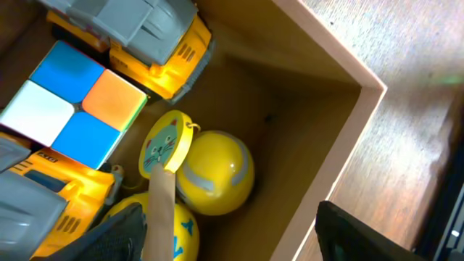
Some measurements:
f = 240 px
Query: If the camera image were flipped horizontally, on which side of the ball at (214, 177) would the coloured cube at (114, 101) appear, left or right? Format: JSON
Result: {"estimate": "right"}
Query: An arrow drawn on the photo from the coloured cube at (114, 101) to the ball points which way horizontally, left or right? Format: JSON
Result: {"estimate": "right"}
Query: If a camera held a short fixed distance away must tile images to capture a whole object, which of the coloured cube at (114, 101) or the ball would need fewer tiles? Format: JSON
Result: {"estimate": "the coloured cube"}
Query: Would someone be mistaken to describe the coloured cube at (114, 101) as bigger than the ball? Format: JSON
Result: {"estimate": "yes"}
